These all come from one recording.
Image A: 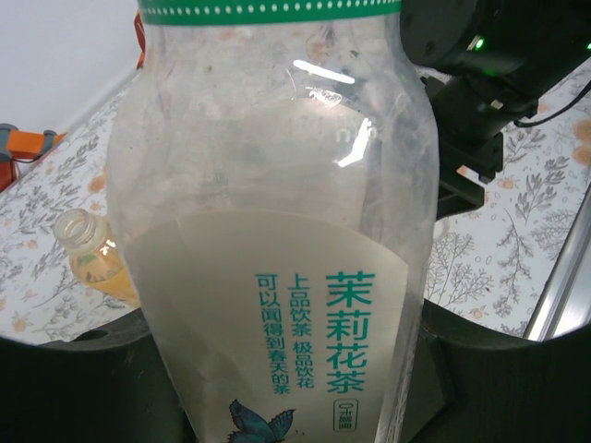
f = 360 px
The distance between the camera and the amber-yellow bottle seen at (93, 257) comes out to 0.261 m.
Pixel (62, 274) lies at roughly 0.480 m from the camera.
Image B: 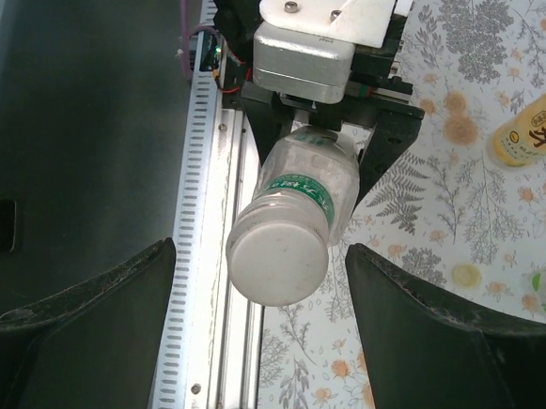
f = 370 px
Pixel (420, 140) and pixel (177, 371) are 0.450 m apart.
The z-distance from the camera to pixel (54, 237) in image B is 0.511 m.
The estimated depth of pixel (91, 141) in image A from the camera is 0.592 m.
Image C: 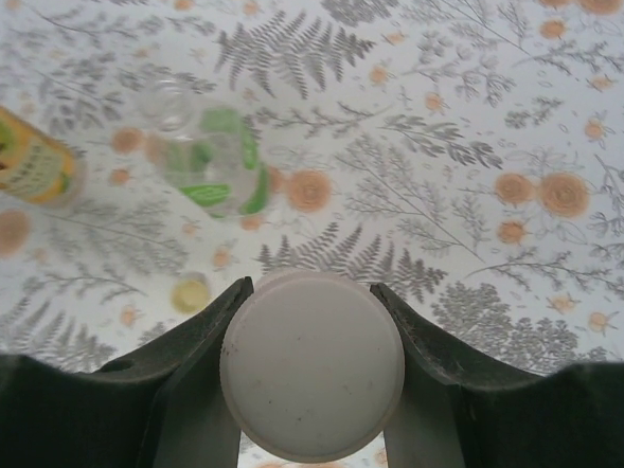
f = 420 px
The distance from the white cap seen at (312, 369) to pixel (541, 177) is 0.333 m.
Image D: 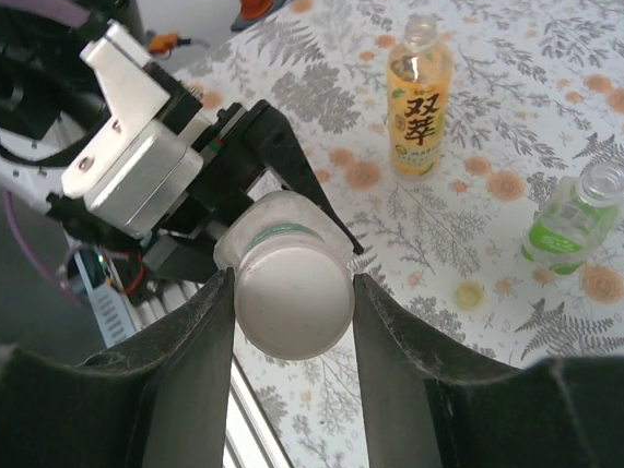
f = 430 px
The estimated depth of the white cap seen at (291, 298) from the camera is 0.137 m.
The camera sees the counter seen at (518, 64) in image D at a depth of 0.597 m.
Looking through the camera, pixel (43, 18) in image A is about 0.537 m away.
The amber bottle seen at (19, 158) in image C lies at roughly 0.331 m from the camera.
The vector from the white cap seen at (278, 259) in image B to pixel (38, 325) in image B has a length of 0.088 m.
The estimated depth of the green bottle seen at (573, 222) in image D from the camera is 0.371 m.
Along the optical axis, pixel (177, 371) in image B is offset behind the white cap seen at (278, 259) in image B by 0.328 m.
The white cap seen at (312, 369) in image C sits 0.092 m from the camera.
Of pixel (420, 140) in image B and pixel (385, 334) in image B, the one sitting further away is pixel (420, 140) in image B.
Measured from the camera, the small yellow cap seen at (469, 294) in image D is 0.477 m away.
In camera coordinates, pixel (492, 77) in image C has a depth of 0.379 m.
